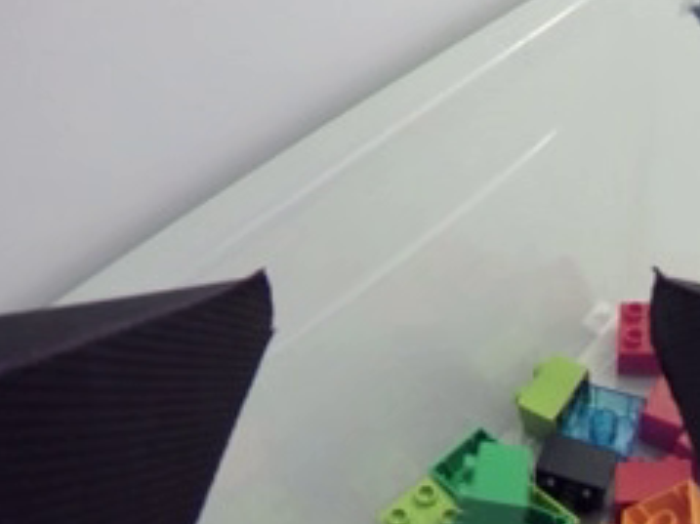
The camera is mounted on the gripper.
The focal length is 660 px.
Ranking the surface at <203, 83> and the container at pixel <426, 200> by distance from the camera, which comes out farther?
surface at <203, 83>
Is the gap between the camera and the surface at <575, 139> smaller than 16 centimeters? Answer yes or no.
No.
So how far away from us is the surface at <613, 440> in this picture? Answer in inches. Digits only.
10.5
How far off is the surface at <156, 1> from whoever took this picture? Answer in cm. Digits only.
39.4
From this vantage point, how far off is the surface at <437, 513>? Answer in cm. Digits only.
27.2
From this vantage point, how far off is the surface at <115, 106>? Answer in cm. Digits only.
42.0
